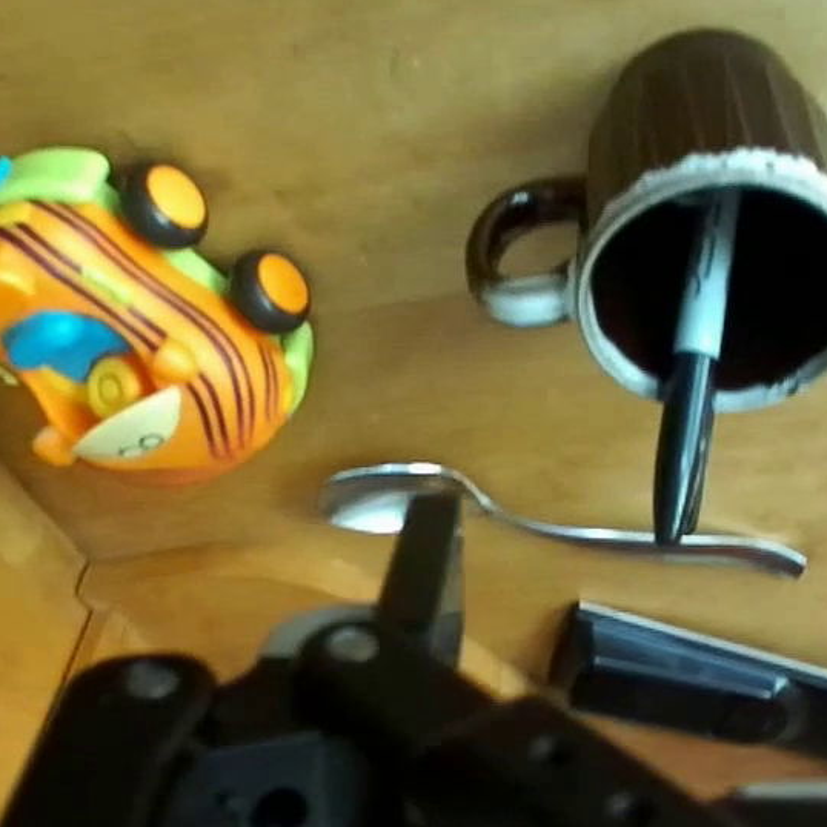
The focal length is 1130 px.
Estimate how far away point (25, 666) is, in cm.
45.3
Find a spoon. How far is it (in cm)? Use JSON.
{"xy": [569, 532], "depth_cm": 46.6}
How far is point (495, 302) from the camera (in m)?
0.29
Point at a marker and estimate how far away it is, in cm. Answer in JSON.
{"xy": [704, 298], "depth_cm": 28.3}
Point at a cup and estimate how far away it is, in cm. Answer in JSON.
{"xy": [712, 99], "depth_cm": 27.6}
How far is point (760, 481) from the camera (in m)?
0.45
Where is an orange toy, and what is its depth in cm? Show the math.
Position in the image: (209, 352)
Opposite edges: (38, 410), (206, 207)
Size in the image = √((206 - 38)² + (410 - 207)²) = 264 px
Physical size ≈ 7.7 cm
Depth = focal length × physical size / size in the image = 1130 × 7.7 / 264 = 33.0 cm
